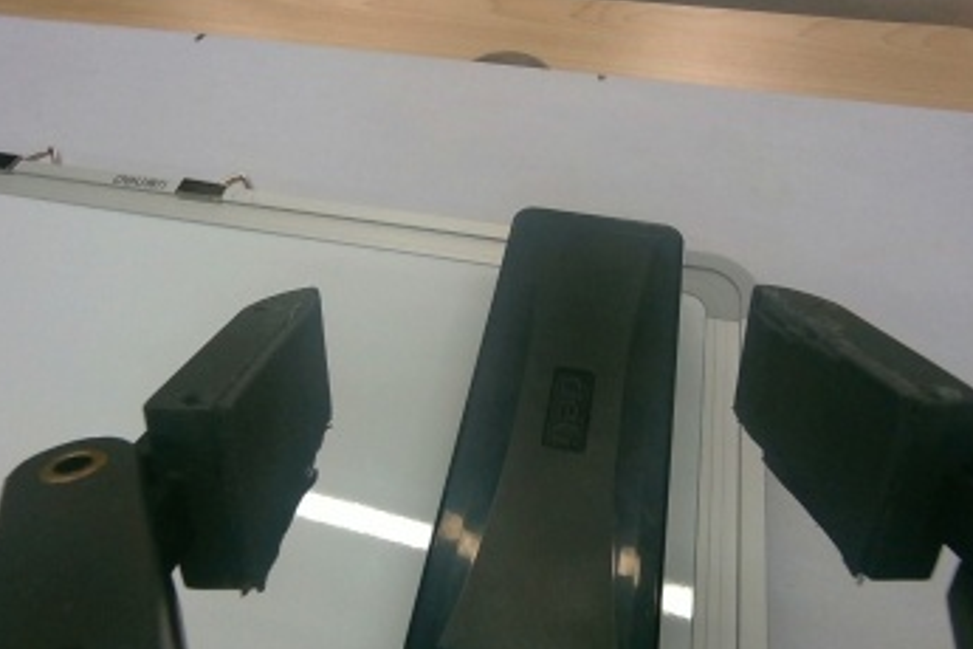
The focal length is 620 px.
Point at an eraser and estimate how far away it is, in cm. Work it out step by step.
Position in the image: (571, 461)
Edge pixels: (458, 438), (669, 452)
Size in the image = √((669 - 458)² + (452 - 438)²) = 211 px
Real size ≈ 4.9 cm
Distance from the camera = focal length × real size / size in the image = 620 × 4.9 / 211 = 14.4 cm
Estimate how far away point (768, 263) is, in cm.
21.9
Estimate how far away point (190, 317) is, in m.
0.204
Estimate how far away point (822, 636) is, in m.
0.155
